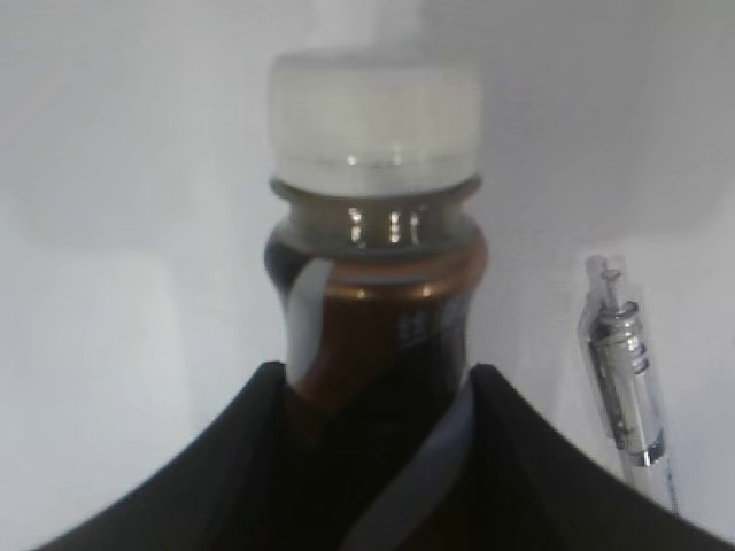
viewer distance to the spot at pixel (x=500, y=28): 151 mm
the spot at pixel (x=227, y=414) distance from the spot at pixel (x=89, y=393): 111 mm
the spot at pixel (x=152, y=176) z distance from camera: 162 mm
farther one between the spot at pixel (x=227, y=414) and the spot at pixel (x=253, y=87): the spot at pixel (x=253, y=87)
